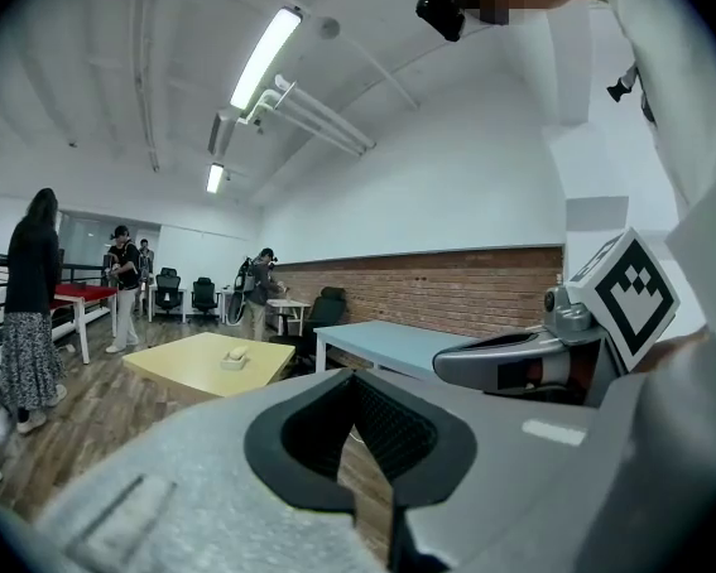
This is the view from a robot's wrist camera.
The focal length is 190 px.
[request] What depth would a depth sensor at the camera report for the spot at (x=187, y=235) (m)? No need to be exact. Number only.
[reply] 3.6
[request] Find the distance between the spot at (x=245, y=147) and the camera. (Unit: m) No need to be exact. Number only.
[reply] 2.2
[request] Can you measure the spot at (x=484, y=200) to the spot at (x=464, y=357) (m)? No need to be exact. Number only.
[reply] 1.6
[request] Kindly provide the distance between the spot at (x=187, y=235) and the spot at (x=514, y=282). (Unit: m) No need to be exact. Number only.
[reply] 6.0
